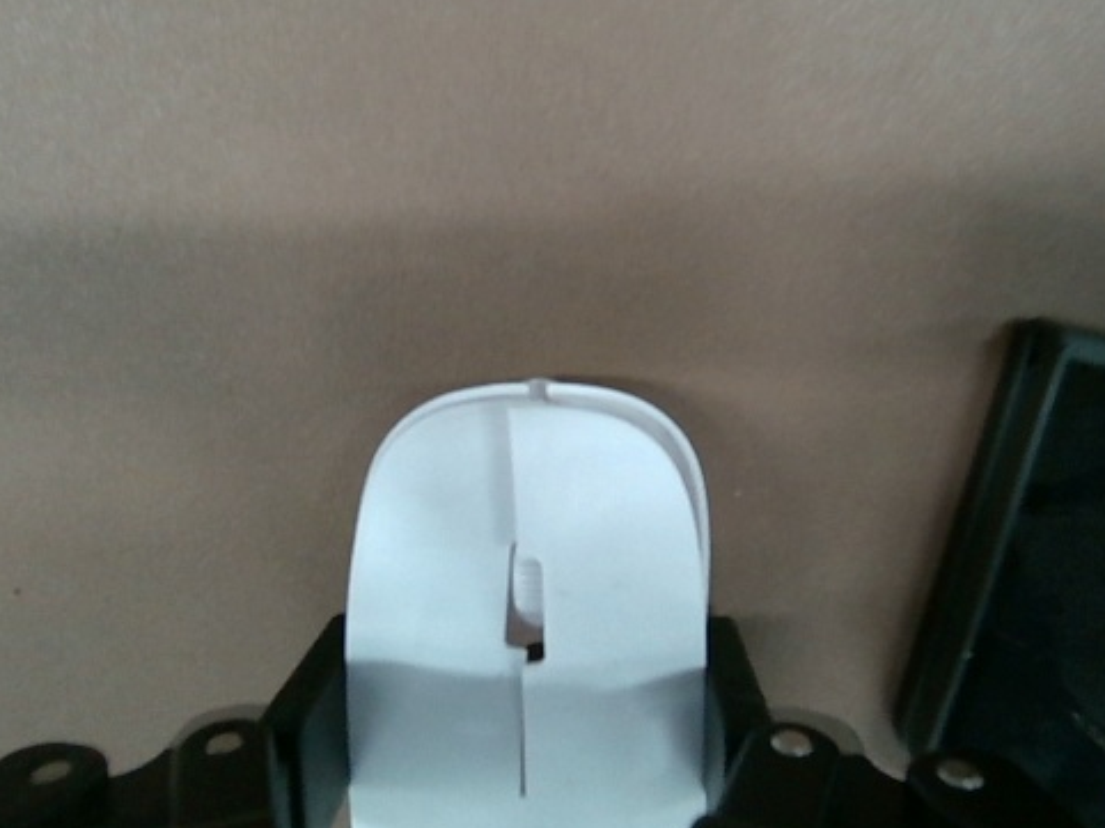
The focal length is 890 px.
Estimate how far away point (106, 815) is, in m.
0.11
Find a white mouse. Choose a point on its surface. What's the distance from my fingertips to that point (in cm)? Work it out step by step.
Where the fingertips would meet: at (531, 692), depth ≈ 16.4 cm
White mouse: at (526, 604), depth ≈ 13.8 cm
Ahead = object depth − fingertip depth = 13.8 − 16.4 = -2.6 cm
Right of the fingertips ≈ 0.1 cm
Down from the fingertips ≈ -2.4 cm
Straight-line distance = √(ahead² + right² + down²) = √((-2.6)² + 0.1² + (-2.4)²) = 3.5 cm
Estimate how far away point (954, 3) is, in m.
0.13
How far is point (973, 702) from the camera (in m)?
0.14
